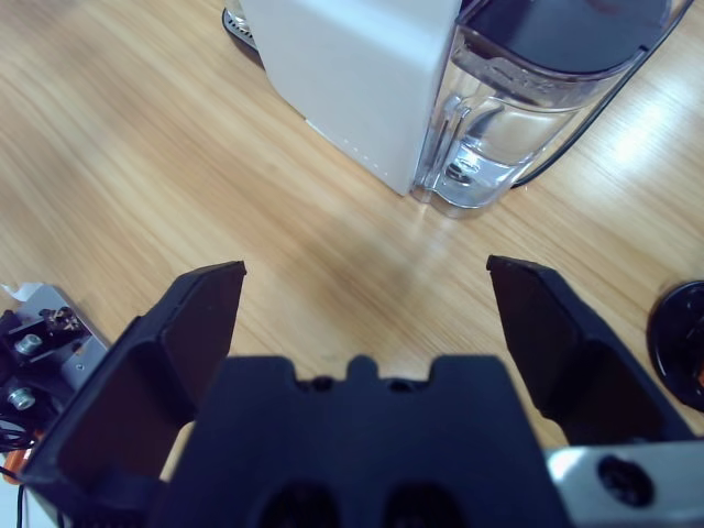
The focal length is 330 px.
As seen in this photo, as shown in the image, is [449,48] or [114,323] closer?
[449,48]

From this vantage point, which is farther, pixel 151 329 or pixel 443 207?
pixel 443 207

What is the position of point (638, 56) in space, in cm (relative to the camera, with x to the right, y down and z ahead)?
(11.7, -9.4, 13.2)

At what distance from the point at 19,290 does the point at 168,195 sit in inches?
6.09

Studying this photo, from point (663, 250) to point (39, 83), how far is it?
656 mm

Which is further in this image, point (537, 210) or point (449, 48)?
point (537, 210)

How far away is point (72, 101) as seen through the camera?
337mm

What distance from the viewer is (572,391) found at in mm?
81

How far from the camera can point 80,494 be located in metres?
0.05

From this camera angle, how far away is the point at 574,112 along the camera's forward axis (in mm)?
160

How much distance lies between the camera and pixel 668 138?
0.30m

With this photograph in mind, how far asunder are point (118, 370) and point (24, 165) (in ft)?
1.35

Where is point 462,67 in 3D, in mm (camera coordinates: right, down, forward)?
(49, -102, 156)

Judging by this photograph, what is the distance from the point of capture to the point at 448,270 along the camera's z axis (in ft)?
0.94

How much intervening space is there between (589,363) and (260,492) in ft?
0.24

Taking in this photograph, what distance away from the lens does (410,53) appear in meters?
0.16

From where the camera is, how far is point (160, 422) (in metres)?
0.08

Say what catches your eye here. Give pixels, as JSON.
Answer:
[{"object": "clear water tank", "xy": [518, 109]}]
